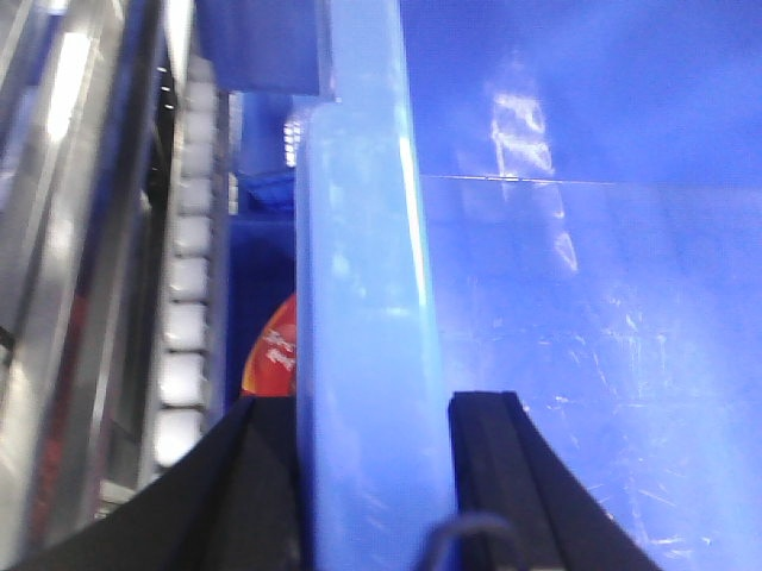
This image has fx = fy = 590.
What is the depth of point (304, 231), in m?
0.10
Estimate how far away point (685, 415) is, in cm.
29.2
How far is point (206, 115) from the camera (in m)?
0.50
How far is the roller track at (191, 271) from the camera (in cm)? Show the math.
Real size ≈ 4.3 cm
Endpoints: (164, 268), (225, 275)
Apparent size = √((225 - 164)² + (275 - 268)²) = 61 px
Depth = focal length × real size / apparent size = 590 × 4.3 / 61 = 41.6 cm
